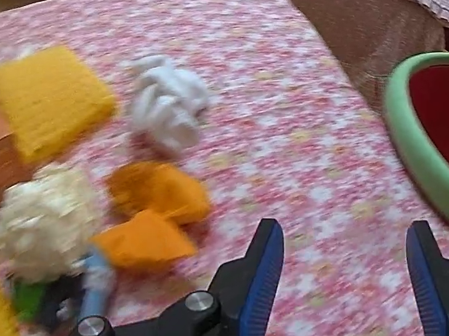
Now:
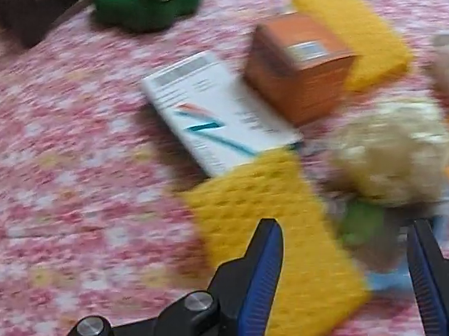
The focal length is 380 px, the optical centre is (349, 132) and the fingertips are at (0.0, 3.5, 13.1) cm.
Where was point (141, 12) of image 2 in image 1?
out of view
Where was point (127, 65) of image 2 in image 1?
out of view
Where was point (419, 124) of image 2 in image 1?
[14, 211]
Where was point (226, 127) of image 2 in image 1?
out of view
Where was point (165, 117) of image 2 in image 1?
out of view
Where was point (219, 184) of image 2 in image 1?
out of view
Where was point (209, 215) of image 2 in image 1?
out of view
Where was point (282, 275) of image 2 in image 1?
out of view
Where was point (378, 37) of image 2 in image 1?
[63, 95]
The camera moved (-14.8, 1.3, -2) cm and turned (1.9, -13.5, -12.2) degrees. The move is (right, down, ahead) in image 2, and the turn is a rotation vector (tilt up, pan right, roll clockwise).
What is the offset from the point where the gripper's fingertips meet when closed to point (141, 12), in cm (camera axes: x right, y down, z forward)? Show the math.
In image 1: out of view, so can't triangulate
Depth by eye ≈ 23.7 cm
Right of the camera ≈ -15.2 cm
Down from the camera ≈ -8.8 cm
Offset = (right, down, depth) - fingertips = (-15.2, -8.8, 23.7) - (0.0, 3.5, 13.1) = (-15.2, -12.3, 10.6) cm
Between the fingers? no
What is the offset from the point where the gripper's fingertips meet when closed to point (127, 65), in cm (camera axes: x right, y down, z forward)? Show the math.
In image 1: out of view, so can't triangulate
Depth by eye ≈ 22.2 cm
Right of the camera ≈ -15.0 cm
Down from the camera ≈ -4.5 cm
Offset = (right, down, depth) - fingertips = (-15.0, -4.5, 22.2) - (0.0, 3.5, 13.1) = (-15.0, -8.0, 9.1) cm
Between the fingers? no
